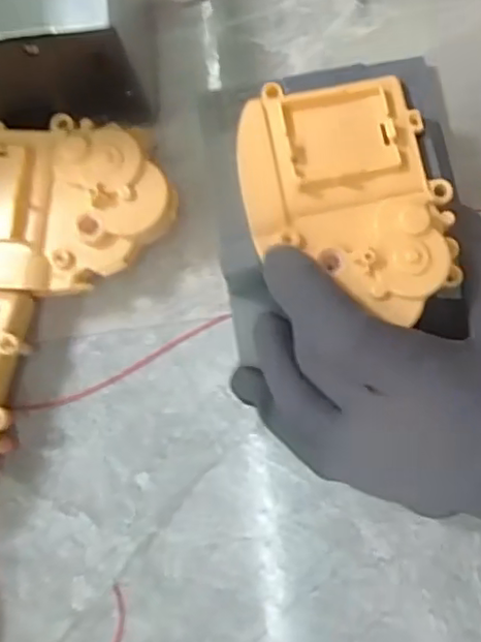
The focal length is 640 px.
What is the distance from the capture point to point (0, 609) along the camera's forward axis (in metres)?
0.28

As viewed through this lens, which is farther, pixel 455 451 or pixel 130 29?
pixel 130 29

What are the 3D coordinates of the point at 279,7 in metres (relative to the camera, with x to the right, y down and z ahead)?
(0.019, -0.155, 0.304)

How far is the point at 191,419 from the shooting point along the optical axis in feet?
0.93

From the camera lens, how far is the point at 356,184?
0.23 metres

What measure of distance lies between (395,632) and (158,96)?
0.837 ft

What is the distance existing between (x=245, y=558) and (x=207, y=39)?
237 millimetres

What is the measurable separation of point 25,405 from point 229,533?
0.10 m

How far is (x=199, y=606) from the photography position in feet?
0.90

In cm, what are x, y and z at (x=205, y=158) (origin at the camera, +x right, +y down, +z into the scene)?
(-1.6, -7.6, 29.4)

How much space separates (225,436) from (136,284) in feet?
0.26

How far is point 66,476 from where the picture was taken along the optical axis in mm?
285

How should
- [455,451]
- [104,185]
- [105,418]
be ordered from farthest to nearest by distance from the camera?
1. [105,418]
2. [104,185]
3. [455,451]

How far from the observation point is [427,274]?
0.715 feet

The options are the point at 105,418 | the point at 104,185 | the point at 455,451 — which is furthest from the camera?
the point at 105,418

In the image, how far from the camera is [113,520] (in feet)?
0.92

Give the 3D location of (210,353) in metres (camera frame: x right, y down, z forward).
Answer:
(-0.013, 0.013, 0.286)

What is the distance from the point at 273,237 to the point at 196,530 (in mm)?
129

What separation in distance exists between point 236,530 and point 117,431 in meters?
0.07

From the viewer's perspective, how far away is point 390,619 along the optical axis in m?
0.27

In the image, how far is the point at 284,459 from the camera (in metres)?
0.28

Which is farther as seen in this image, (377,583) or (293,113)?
(377,583)

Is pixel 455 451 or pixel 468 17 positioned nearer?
pixel 455 451
